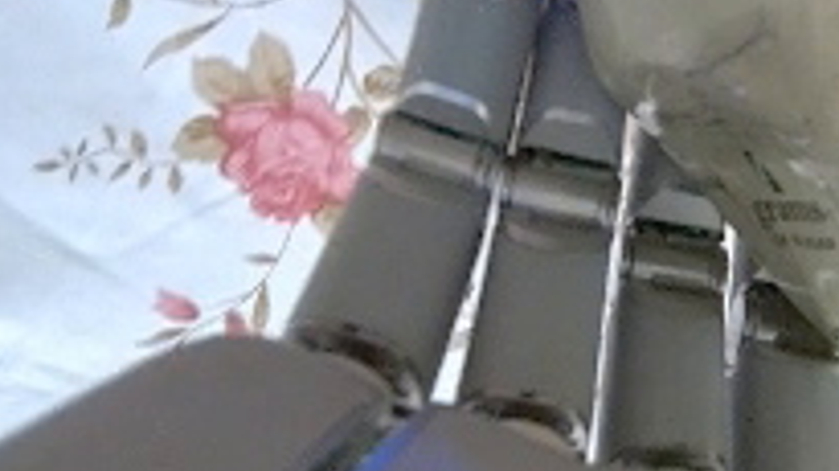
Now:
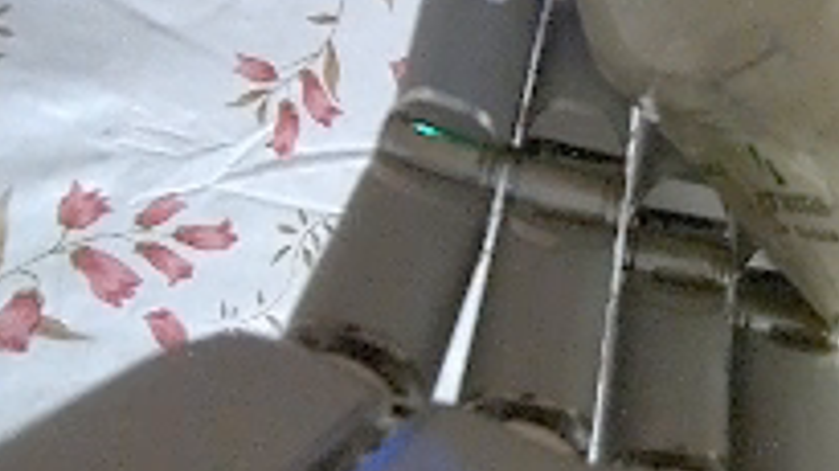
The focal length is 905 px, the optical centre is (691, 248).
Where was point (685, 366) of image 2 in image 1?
moved
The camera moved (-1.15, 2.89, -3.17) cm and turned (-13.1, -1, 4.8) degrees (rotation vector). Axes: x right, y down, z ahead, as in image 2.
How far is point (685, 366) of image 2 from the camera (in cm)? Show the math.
In image 1: it moved, so can't triangulate
Depth by eye ≈ 11.3 cm
